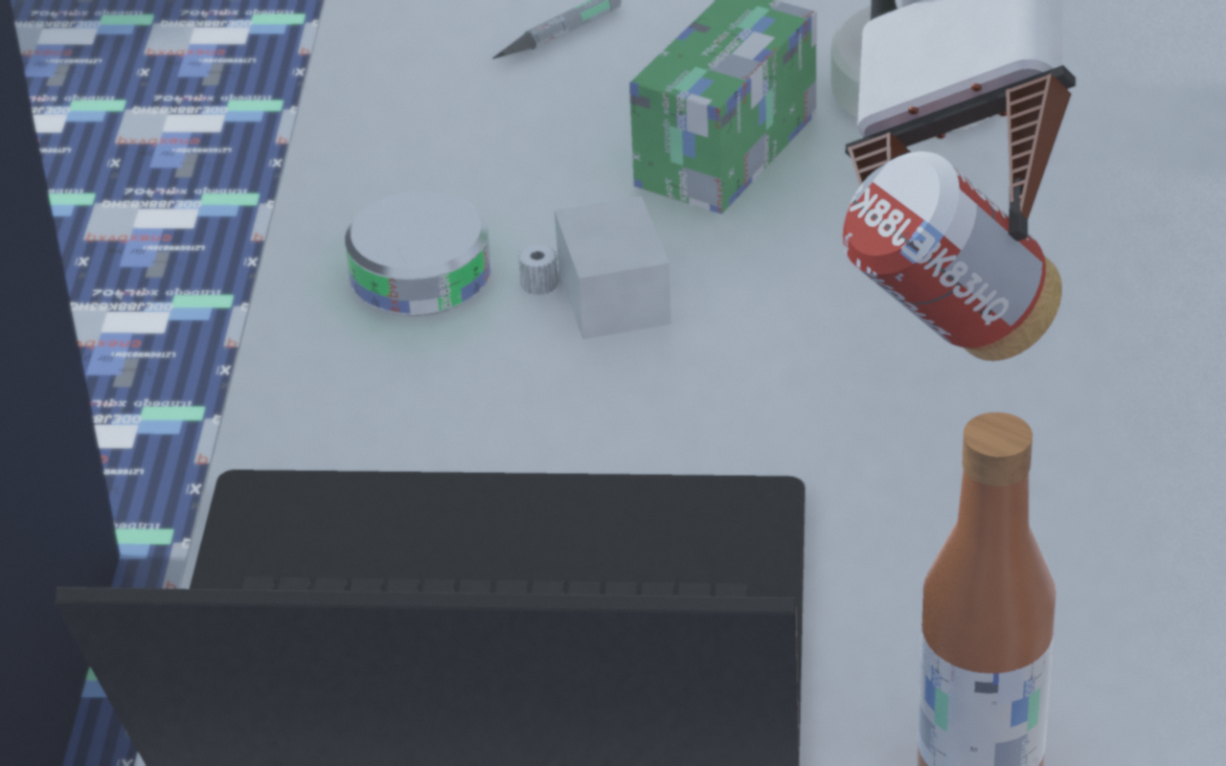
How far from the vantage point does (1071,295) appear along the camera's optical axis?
173.4 centimetres

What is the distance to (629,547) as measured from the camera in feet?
5.131

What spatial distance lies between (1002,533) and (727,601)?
13.0cm

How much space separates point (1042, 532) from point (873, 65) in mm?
314

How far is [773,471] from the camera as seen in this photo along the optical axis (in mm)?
1624

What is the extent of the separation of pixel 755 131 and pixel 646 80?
0.255 ft

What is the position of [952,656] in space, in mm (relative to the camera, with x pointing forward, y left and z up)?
(1338, -153, -123)

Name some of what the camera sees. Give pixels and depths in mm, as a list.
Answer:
- bottle [987, 614]: 1319 mm
- laptop [466, 646]: 1311 mm

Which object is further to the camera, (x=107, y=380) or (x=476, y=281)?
(x=107, y=380)

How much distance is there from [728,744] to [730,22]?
0.583m

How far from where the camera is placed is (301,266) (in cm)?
178.6

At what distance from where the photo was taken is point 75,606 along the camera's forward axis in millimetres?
1291

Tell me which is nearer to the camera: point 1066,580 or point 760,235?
point 1066,580

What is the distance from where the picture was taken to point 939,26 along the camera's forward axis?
1372mm

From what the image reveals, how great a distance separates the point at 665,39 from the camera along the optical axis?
1.964 metres

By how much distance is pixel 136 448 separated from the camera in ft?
9.191

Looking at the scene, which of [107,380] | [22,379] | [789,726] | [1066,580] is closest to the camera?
[789,726]

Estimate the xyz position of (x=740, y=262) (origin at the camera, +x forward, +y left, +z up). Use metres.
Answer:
(1.771, -0.076, 0.072)
